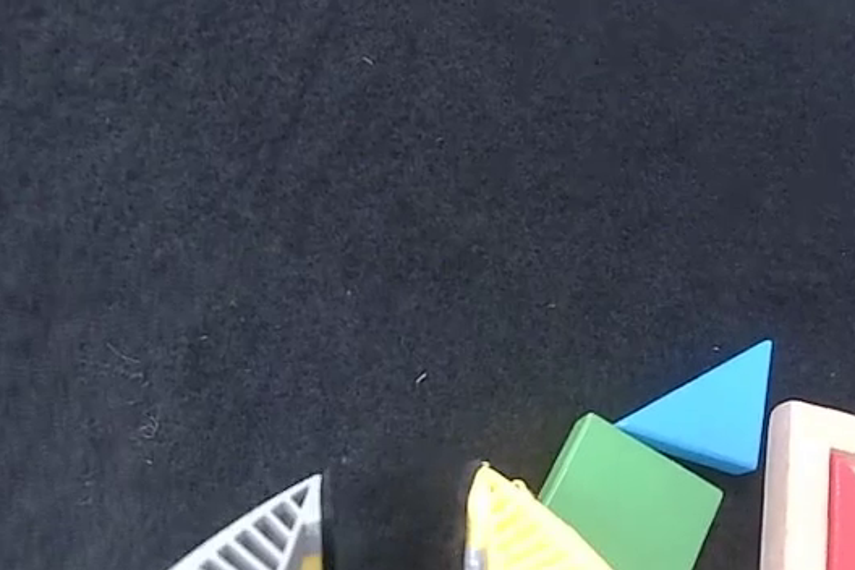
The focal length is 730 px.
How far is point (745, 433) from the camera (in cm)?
17.2
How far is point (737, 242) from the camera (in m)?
0.196
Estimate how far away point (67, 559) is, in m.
0.153
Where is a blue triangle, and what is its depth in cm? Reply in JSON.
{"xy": [708, 421], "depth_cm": 17.2}
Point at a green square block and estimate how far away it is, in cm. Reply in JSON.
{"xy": [637, 506], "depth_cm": 16.0}
